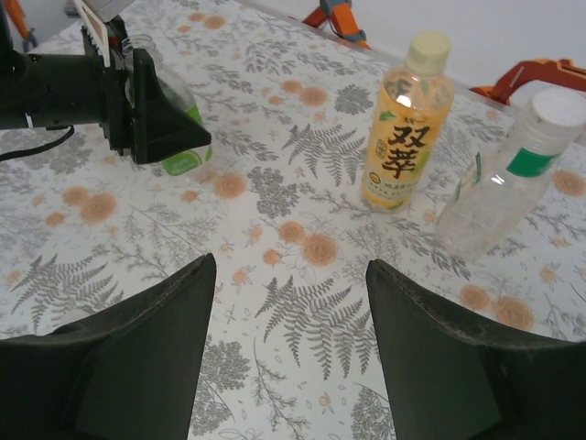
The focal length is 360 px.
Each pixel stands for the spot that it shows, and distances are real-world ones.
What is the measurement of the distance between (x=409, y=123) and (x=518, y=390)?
280 millimetres

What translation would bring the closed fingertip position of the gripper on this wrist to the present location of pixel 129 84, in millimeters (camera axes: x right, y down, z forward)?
(-135, -130, 147)

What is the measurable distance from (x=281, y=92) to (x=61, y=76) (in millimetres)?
328

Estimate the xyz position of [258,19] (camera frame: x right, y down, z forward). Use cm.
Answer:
(-6.5, -35.9, 64.7)

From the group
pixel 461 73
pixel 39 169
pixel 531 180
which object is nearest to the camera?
pixel 531 180

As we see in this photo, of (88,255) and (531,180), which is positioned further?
(88,255)

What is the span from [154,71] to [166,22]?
0.46 m

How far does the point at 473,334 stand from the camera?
2.83 inches

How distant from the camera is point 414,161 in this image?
1.138ft

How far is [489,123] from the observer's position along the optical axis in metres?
0.51

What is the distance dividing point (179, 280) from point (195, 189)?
37.7cm

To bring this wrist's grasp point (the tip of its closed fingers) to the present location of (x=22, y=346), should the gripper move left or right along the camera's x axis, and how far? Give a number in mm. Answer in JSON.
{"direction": "left", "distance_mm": 32}

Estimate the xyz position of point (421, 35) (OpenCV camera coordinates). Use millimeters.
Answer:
(96, -139, 272)

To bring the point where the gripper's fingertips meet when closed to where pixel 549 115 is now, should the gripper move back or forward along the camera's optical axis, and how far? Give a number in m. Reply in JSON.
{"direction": "forward", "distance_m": 0.094}

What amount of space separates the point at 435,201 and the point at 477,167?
120 mm

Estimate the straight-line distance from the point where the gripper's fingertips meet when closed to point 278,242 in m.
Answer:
0.28

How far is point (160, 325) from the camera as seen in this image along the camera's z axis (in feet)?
0.29

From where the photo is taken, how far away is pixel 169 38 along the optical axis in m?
0.63

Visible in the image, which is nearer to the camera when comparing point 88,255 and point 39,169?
point 88,255

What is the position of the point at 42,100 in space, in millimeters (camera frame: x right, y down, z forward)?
(-197, -92, 279)

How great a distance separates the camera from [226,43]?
61.7 centimetres

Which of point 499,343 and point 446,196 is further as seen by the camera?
point 446,196

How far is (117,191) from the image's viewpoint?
0.48 metres

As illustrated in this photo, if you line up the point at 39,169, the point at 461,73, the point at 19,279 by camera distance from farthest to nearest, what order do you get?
the point at 461,73, the point at 39,169, the point at 19,279

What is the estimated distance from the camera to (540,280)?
0.39 m

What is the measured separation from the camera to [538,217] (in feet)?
1.41

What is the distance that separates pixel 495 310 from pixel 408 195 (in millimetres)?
153
